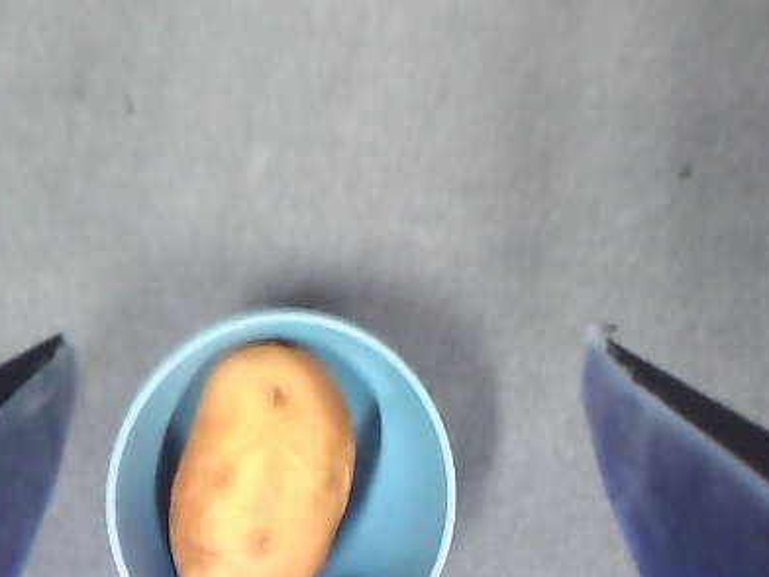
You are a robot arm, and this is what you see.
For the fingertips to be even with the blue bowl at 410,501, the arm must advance 14 centimetres.
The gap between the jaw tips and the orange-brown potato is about 18 centimetres.
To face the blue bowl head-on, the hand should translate 3 centimetres to the right and 15 centimetres down.
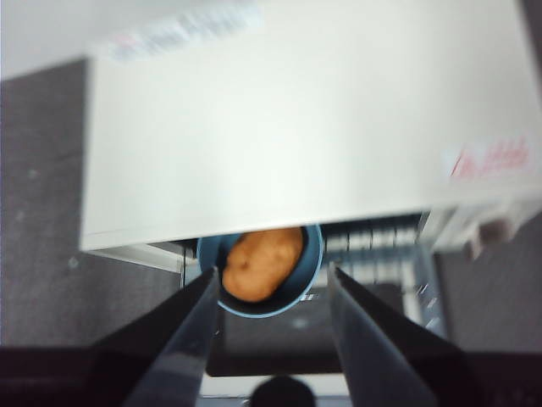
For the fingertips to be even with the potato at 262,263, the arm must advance 18 centimetres.
